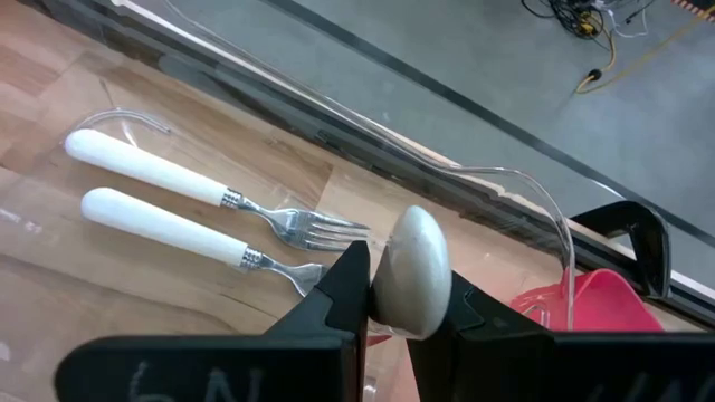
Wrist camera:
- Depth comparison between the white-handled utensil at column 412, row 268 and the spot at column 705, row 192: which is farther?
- the spot at column 705, row 192
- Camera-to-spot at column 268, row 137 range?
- 0.244m
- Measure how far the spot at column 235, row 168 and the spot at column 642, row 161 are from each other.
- 2.221m
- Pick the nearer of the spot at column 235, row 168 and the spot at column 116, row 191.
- the spot at column 116, row 191
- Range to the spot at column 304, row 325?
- 0.061m
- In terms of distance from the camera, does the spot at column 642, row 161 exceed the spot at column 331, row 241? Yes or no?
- yes
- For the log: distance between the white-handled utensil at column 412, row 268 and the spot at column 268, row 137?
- 0.194m
